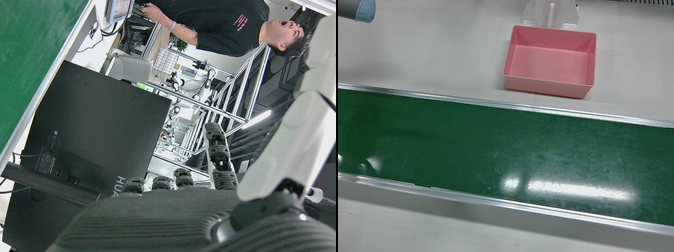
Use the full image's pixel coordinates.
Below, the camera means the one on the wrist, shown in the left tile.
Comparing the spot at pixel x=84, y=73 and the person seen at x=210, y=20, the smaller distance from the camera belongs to the spot at pixel x=84, y=73.
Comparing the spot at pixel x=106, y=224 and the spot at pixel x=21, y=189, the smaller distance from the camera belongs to the spot at pixel x=106, y=224.
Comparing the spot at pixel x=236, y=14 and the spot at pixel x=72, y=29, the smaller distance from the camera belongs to the spot at pixel x=72, y=29.
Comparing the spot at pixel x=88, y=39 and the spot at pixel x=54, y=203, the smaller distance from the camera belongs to the spot at pixel x=54, y=203.
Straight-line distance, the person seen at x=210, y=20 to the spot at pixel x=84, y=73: 1225 mm.
